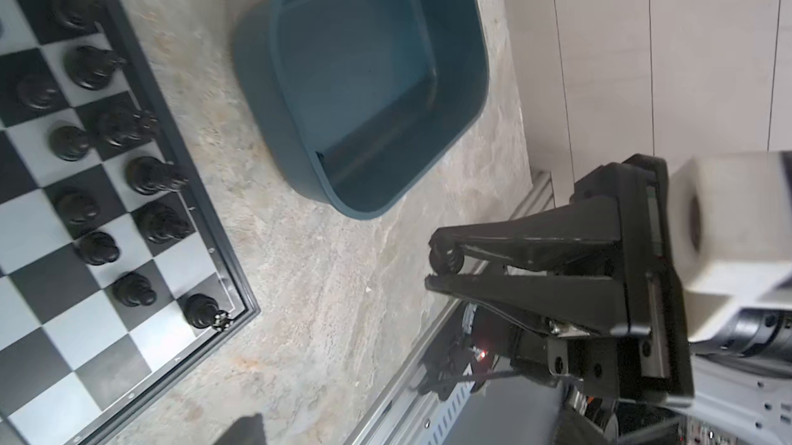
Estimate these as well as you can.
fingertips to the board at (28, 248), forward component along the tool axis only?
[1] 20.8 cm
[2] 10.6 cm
2
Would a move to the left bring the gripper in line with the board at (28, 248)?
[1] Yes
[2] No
1
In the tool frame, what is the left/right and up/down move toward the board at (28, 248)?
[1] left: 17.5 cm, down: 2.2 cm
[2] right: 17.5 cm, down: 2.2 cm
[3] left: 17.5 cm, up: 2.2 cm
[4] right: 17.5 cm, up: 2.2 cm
1
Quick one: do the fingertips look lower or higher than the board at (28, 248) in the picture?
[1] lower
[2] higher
1
